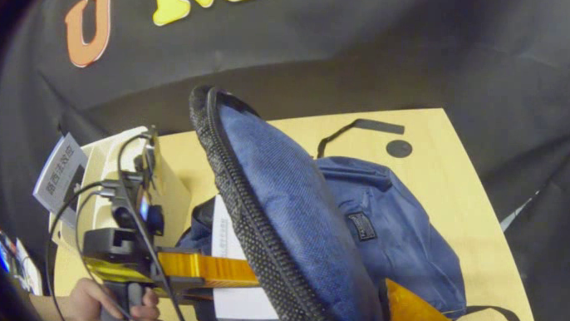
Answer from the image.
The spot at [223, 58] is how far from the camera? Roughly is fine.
The camera is separated from the spot at [223, 58] by 60 cm.
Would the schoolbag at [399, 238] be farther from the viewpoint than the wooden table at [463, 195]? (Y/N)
N
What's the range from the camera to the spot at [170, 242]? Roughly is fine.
The camera sees the spot at [170, 242] at a depth of 49 cm.
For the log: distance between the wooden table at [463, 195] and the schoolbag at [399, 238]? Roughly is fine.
Measured in 3D, the distance from the wooden table at [463, 195] to the schoolbag at [399, 238] is 18 cm.
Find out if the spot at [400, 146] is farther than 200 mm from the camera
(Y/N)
Y
